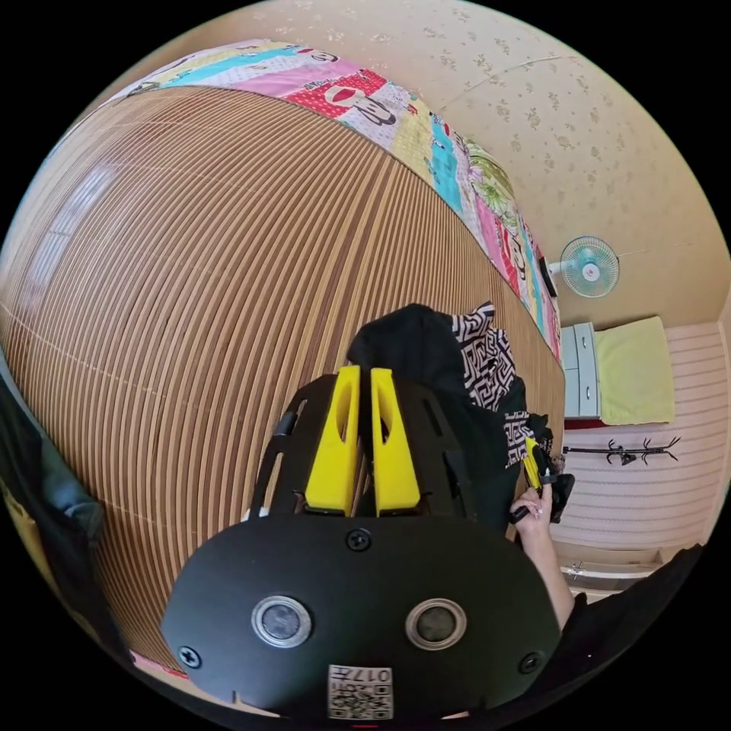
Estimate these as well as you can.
The spot at pixel (x=264, y=196) or the spot at pixel (x=493, y=379), which one's closer?
spot at pixel (x=264, y=196)
Taking the spot at pixel (x=332, y=511) as the reference, how far behind it is the spot at pixel (x=517, y=436) in depth in millimeters? Just the number.
309
Please tell me whether the spot at pixel (x=528, y=386) or the spot at pixel (x=541, y=320) is farther from the camera.
spot at pixel (x=541, y=320)
Tell me how far into the scene the spot at pixel (x=279, y=342) sits, measured from the camera. In millimeters, please. Just the number.
144
The spot at pixel (x=264, y=196) is how far from the spot at pixel (x=493, y=379) in millimeters? Just the number.
391
